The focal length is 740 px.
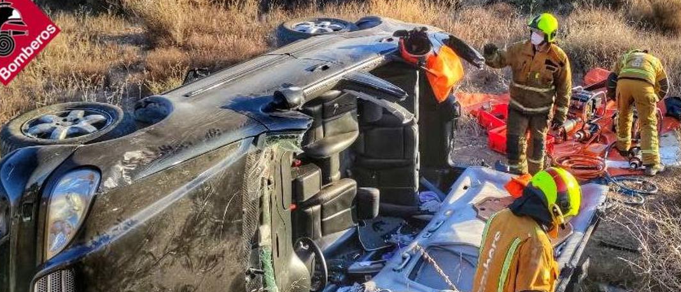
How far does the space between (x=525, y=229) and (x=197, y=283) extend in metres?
1.43

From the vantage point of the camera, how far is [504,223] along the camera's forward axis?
337 centimetres

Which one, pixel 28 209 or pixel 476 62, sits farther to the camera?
pixel 476 62

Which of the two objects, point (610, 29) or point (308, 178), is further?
point (610, 29)

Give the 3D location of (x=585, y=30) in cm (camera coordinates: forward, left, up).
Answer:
(1075, -351, 165)

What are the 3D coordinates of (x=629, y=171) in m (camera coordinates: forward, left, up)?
(7.13, -2.75, -0.25)

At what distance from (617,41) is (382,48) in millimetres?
6308

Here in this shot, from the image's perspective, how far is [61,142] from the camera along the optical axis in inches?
119

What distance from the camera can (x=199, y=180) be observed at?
2.96 metres

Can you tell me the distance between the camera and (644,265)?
4.45 meters

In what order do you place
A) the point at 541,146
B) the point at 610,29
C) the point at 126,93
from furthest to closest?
the point at 610,29 → the point at 126,93 → the point at 541,146

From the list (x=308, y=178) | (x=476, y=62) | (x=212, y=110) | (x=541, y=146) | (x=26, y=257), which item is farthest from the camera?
(x=541, y=146)

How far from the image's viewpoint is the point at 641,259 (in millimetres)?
4552

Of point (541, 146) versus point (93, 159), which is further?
point (541, 146)

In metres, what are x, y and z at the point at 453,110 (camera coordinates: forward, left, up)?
(5.49, -0.83, 0.26)

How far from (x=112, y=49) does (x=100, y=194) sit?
26.0ft

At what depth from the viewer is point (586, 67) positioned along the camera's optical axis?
9969 millimetres

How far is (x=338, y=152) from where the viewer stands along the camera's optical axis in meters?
4.36

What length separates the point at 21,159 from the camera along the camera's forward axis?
2.80m

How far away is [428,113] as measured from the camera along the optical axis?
5.58 metres

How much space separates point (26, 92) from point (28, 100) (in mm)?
422

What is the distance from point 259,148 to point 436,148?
2660mm

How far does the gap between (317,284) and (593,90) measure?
16.2 feet
